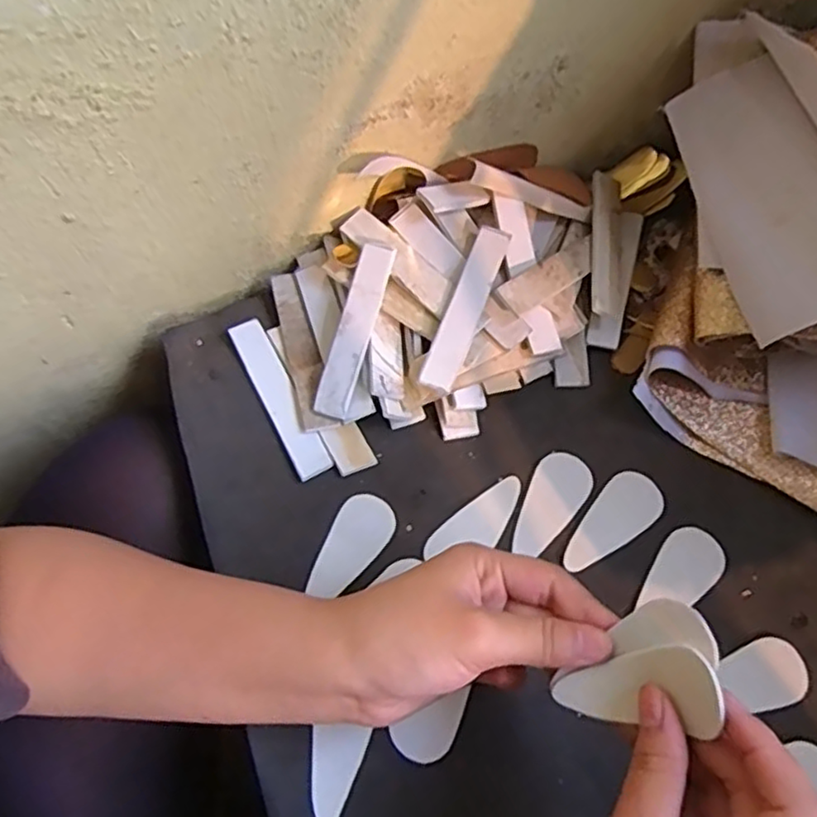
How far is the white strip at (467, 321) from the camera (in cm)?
38.2
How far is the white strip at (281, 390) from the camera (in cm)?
39.5
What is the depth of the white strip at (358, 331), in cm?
38.7
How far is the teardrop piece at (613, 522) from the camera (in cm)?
36.9
